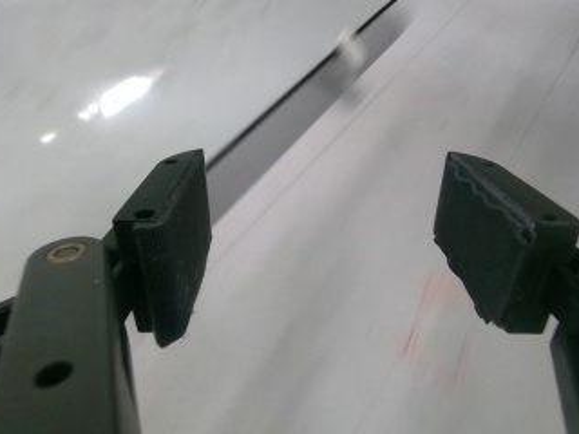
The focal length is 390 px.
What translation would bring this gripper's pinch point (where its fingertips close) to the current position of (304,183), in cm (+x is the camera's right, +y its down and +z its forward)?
(0.1, -1.4, 11.0)

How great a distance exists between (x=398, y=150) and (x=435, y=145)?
2.4cm

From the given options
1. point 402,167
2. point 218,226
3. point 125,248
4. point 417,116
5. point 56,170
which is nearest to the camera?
point 125,248

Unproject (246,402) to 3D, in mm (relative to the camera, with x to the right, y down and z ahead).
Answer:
(-17, 74, 156)

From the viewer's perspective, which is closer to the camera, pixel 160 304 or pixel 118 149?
pixel 160 304

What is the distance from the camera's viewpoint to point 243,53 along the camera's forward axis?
7.85 inches

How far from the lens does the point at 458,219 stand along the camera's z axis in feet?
0.32

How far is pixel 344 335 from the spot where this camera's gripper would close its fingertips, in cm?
8.7

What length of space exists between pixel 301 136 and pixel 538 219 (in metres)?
0.17

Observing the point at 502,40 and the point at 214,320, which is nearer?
the point at 214,320

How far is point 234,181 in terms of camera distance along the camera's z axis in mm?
216

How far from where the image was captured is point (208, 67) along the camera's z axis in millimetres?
188

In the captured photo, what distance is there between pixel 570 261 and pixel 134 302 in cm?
8.9

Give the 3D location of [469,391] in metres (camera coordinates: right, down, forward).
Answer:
(0.075, 0.073, 0.160)

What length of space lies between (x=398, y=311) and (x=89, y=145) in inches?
5.87

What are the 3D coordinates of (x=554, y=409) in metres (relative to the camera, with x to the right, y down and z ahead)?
(0.109, 0.079, 0.157)

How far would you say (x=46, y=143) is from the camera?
14.9 cm

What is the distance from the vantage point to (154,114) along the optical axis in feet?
0.56

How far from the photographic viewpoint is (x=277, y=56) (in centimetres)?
21.1

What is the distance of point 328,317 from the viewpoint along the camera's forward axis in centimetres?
17.6

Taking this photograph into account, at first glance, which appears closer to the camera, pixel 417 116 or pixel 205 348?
pixel 205 348

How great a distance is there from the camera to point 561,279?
0.07 meters

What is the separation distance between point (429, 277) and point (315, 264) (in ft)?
0.18

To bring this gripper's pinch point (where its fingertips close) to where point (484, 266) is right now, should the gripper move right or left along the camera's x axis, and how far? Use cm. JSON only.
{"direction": "right", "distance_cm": 3.7}

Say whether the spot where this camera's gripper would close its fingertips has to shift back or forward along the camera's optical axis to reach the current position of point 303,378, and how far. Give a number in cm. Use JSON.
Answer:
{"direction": "forward", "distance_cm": 5.4}

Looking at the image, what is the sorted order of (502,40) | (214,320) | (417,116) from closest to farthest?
(214,320)
(417,116)
(502,40)

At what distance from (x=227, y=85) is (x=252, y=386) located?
0.14m
